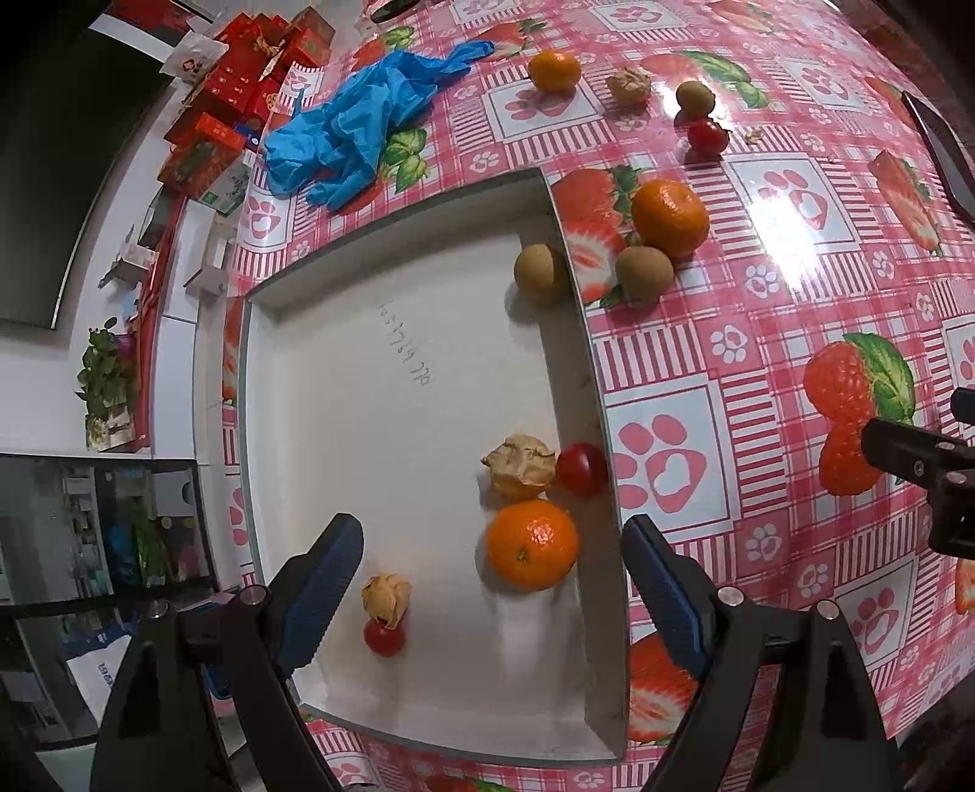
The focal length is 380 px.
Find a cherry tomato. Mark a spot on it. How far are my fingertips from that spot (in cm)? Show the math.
Where the fingertips would meet: at (491, 514), depth ≈ 13.1 cm
Cherry tomato: at (580, 468), depth ≈ 14.8 cm
Ahead = object depth − fingertip depth = 14.8 − 13.1 = 1.7 cm
Right of the fingertips ≈ 3.6 cm
Down from the fingertips ≈ -1.4 cm
Distance = √(ahead² + right² + down²) = √(1.7² + 3.6² + (-1.4)²) = 4.2 cm
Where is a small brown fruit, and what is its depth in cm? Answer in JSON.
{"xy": [645, 270], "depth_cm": 14.2}
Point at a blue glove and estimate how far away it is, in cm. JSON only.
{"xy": [340, 136], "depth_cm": 21.0}
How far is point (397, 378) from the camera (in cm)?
19.8
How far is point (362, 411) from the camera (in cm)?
20.5
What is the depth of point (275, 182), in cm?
24.6
